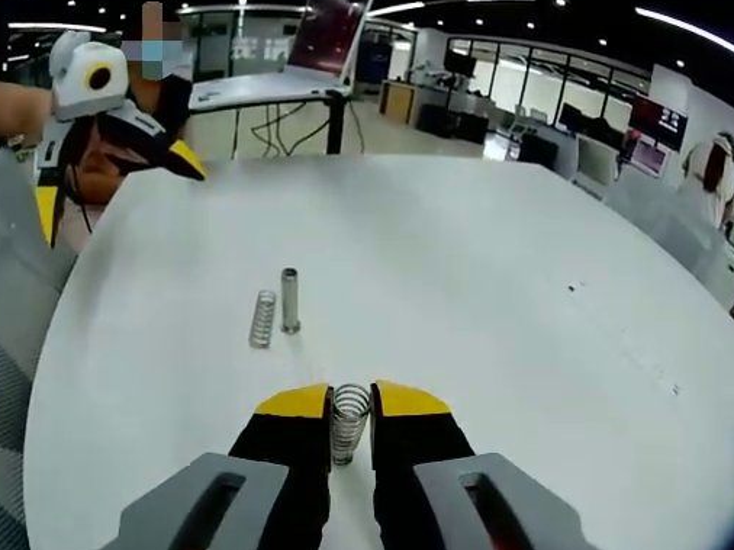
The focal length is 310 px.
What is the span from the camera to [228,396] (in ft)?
0.59

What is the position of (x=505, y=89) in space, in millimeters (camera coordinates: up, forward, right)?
(3461, 4680, 2748)

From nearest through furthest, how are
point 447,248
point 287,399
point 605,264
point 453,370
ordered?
point 287,399, point 453,370, point 447,248, point 605,264

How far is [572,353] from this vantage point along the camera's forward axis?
9.91 inches

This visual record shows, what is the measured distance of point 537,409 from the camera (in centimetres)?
20.1

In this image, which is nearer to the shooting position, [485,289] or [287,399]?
[287,399]

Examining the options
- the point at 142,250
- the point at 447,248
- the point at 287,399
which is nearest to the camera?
the point at 287,399

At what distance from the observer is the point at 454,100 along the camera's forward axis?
446.9cm

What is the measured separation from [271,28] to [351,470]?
19.859 ft

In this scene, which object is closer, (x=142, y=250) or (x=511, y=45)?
(x=142, y=250)

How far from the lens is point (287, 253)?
1.044ft

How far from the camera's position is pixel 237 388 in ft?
0.61

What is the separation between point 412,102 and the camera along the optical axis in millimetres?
4422

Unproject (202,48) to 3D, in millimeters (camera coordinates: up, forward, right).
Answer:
(3997, 3767, -2854)

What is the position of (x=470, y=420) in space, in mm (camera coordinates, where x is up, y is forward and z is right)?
(-104, 193, 75)

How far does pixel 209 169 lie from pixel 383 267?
394 mm

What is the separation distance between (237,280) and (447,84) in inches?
213.47

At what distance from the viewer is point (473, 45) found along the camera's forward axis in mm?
4593

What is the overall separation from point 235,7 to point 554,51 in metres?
5.83

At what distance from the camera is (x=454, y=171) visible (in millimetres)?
644

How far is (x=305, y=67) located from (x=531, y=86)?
5.82 metres

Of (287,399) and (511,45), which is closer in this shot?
(287,399)

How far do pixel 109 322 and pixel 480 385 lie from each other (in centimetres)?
31.4
